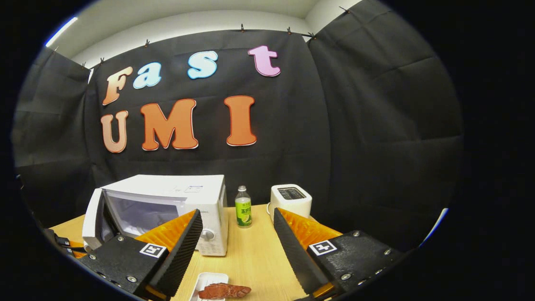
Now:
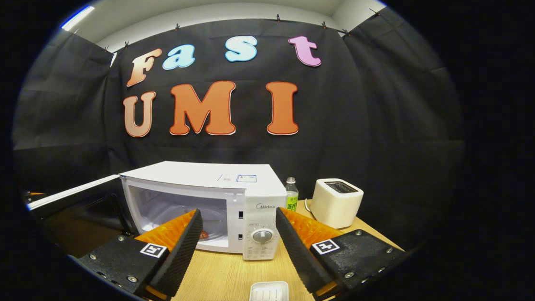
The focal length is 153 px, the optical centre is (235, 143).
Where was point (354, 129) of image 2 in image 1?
[315, 134]
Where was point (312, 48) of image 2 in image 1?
[272, 58]
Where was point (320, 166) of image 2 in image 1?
[279, 173]
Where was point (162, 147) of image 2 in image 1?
[137, 161]
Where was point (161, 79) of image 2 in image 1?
[133, 97]
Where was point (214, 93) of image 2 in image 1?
[178, 111]
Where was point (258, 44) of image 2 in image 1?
[219, 58]
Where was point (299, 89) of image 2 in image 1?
[256, 101]
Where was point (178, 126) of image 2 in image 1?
[149, 142]
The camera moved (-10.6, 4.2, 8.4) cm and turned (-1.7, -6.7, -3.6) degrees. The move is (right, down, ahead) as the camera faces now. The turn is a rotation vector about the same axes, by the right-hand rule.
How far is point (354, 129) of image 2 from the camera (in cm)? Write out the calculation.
Match in image 1: (315, 134)
Lens distortion: too large to triangulate
Estimated depth ~ 67.1 cm
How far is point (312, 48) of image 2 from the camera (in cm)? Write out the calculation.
Match in image 1: (272, 58)
Lens distortion: too large to triangulate
Estimated depth ~ 68.8 cm
